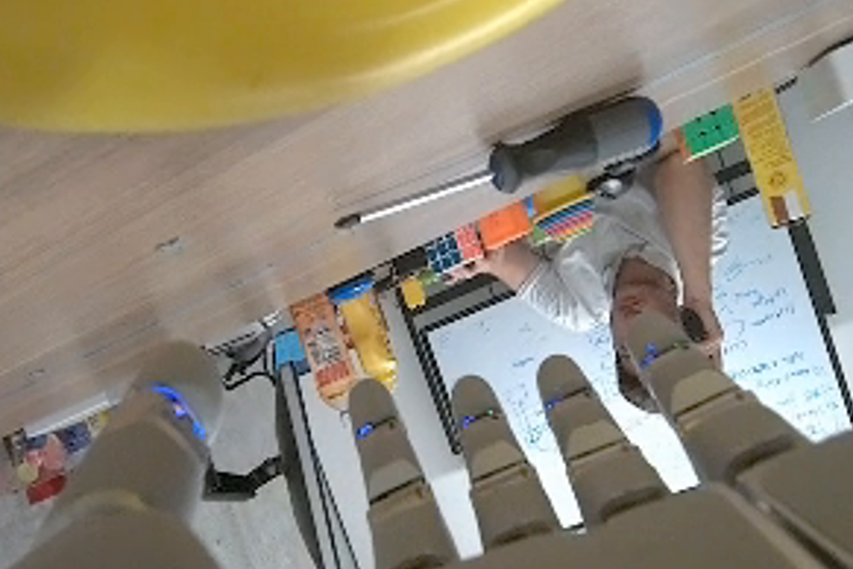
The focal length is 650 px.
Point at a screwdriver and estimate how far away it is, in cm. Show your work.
Location: (605, 133)
Endpoints: (335, 225), (661, 116)
Span in the image = √((661 - 335)² + (225 - 116)²) = 344 px
Real span ≈ 21.0 cm
Depth = focal length · real span / span in the image = 650 · 21.0 / 344 = 39.7 cm
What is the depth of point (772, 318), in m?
2.026
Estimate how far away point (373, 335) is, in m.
1.076
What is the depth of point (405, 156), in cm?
34.1
